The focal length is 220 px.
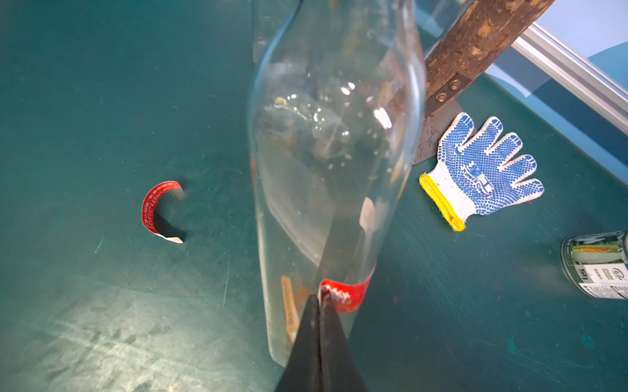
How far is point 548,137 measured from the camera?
0.398 m

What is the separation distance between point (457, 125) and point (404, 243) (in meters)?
0.195

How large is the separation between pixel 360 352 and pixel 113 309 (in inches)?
8.34

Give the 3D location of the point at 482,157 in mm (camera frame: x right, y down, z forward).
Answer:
(251, -54, 326)

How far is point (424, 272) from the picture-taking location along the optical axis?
25.7 cm

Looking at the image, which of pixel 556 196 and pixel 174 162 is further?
pixel 556 196

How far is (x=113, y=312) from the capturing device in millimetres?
181

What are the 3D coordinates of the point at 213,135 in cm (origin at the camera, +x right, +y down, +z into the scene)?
(-11.3, -6.4, 24.6)

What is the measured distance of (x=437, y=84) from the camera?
267 mm

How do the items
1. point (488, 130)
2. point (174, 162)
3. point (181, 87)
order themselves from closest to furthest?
point (174, 162), point (181, 87), point (488, 130)

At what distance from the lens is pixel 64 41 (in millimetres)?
237

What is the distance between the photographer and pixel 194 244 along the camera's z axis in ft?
0.687

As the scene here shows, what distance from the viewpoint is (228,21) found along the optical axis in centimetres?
30.4

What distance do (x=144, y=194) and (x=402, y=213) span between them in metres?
0.278

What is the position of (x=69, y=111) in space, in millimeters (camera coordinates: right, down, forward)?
(-244, -79, 217)

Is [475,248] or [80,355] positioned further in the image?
[475,248]

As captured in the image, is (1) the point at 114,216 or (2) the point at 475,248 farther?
(2) the point at 475,248

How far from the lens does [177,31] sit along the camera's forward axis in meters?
0.277

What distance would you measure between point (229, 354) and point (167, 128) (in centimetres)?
21.5

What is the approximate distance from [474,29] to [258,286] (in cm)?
31.2

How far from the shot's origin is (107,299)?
183 mm

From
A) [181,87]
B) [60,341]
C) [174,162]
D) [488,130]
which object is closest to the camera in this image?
[60,341]

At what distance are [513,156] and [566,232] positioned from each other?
125 mm
